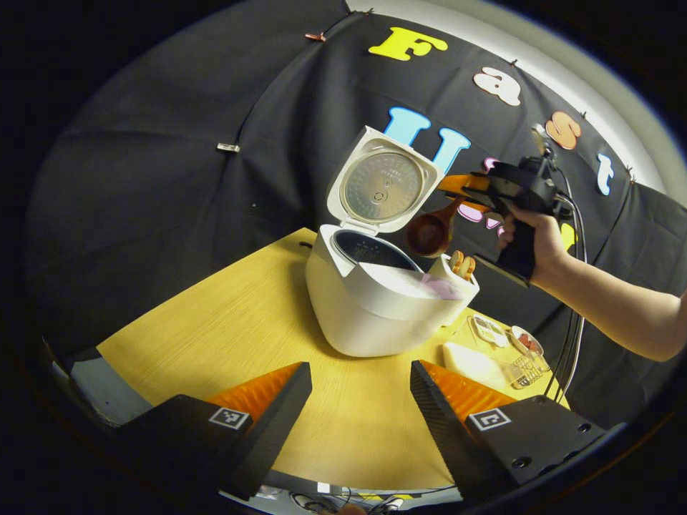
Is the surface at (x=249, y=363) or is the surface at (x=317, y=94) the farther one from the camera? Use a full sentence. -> Between the surface at (x=249, y=363) and the surface at (x=317, y=94), the greater distance from the camera belongs to the surface at (x=317, y=94).
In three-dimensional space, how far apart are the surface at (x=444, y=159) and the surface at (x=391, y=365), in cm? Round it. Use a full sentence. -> The straight-line distance between the surface at (x=444, y=159) and the surface at (x=391, y=365) is 75 cm.
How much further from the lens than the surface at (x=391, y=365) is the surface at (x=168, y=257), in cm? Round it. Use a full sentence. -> Relative to the camera, the surface at (x=168, y=257) is deeper than the surface at (x=391, y=365) by 28 cm.
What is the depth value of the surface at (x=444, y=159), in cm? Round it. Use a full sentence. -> Looking through the camera, the surface at (x=444, y=159) is about 69 cm away.
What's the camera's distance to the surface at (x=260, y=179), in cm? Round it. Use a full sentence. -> In this image, the depth of the surface at (x=260, y=179) is roughly 76 cm.
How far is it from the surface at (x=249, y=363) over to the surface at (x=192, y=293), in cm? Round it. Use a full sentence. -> Taking depth into account, the surface at (x=249, y=363) and the surface at (x=192, y=293) are 18 cm apart.
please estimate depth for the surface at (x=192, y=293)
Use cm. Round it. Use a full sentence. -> In camera coordinates, the surface at (x=192, y=293) has a depth of 33 cm.
